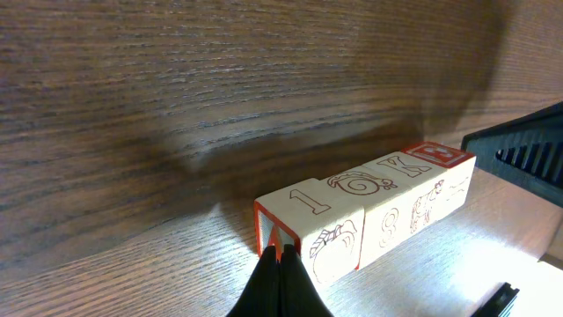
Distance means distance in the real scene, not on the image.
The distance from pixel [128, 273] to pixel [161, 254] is 1.1 centimeters.
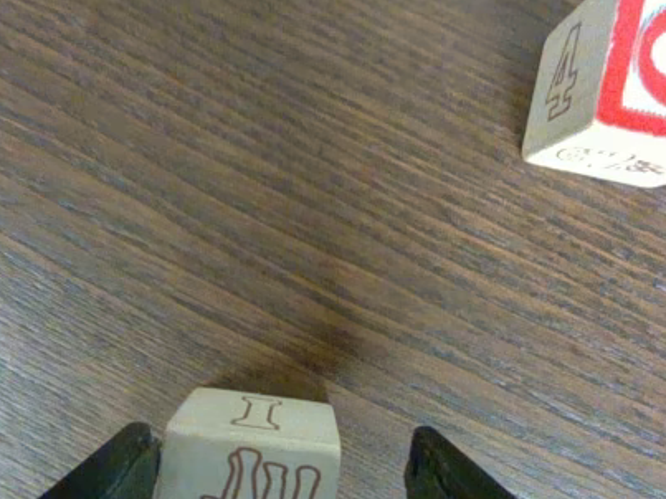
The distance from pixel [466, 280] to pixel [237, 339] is 5.4 centimeters.
